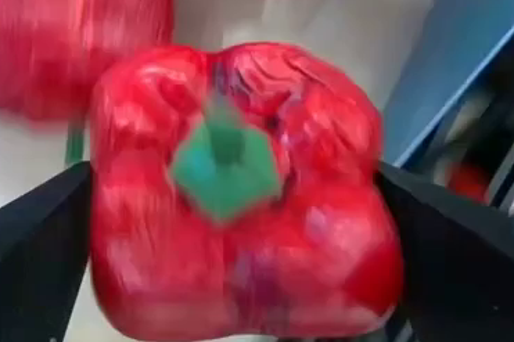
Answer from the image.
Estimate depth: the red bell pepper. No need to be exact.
0.09 m
